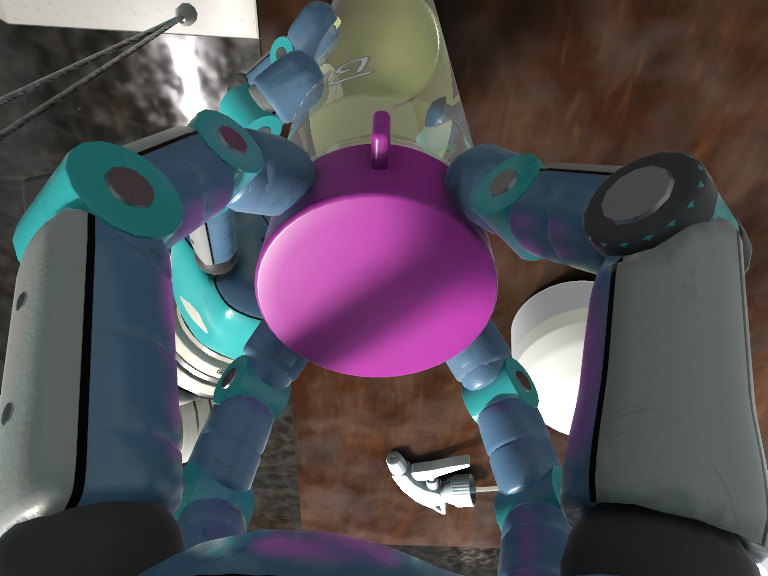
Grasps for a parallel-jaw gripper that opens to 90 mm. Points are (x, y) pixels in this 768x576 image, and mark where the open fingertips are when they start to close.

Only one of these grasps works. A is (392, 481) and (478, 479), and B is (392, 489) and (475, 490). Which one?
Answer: A

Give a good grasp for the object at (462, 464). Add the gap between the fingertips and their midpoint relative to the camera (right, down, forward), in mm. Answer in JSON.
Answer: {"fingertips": [[390, 475], [476, 471]], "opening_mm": 90, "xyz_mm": [51, 193, 562]}

